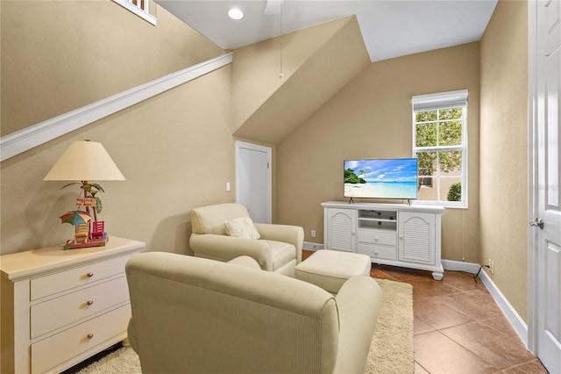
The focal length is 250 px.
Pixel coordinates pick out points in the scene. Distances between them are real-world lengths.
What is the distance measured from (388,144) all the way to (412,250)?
1.57 metres

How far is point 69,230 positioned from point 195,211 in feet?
3.50

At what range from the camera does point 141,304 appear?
3.42 feet

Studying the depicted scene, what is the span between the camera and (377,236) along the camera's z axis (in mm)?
3410

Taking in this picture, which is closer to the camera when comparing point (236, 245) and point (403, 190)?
point (236, 245)

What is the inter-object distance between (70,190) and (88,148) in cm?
45

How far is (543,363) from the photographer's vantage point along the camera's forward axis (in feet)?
5.50

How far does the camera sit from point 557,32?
1.53 m

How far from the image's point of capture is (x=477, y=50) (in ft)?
10.8

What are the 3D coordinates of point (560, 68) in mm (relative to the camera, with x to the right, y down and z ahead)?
(1652, -700, 1488)

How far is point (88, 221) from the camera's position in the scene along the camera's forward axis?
70.4 inches

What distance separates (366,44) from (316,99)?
1.00 meters

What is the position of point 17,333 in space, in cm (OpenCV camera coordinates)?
(-138, 77, 132)

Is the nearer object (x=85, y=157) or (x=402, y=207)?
(x=85, y=157)

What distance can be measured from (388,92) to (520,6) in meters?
1.82

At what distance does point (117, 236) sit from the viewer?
87.3 inches

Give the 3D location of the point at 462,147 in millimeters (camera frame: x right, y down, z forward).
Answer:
(2475, -531, 3434)

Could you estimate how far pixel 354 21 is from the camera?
2.91 metres

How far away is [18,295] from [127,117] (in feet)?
5.04

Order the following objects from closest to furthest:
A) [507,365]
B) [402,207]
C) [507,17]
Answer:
1. [507,365]
2. [507,17]
3. [402,207]

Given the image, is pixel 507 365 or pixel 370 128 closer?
pixel 507 365

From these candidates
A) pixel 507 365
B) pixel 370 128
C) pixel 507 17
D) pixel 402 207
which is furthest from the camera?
pixel 370 128

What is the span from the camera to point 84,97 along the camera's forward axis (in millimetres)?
2078
